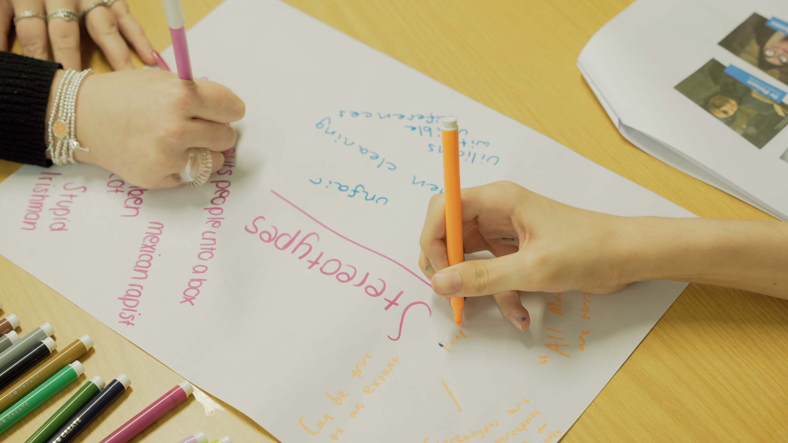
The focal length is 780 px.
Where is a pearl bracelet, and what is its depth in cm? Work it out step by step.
Location: (65, 119)
Endpoints: (59, 165), (72, 69)
Size in the image = sqrt((72 - 59)^2 + (165 - 69)^2) = 97 px
Physical size: about 7.0 cm
Depth = focal length * physical size / size in the image = 780 * 7.0 / 97 = 56.3 cm
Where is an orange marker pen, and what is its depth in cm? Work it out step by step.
Location: (453, 202)
Endpoints: (448, 117), (458, 323)
Size in the image = sqrt((458 - 448)^2 + (323 - 117)^2) = 206 px
Physical size: about 12.2 cm
Depth = focal length * physical size / size in the image = 780 * 12.2 / 206 = 46.2 cm
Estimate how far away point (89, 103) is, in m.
0.56
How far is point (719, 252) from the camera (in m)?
0.49
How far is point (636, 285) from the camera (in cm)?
51.1
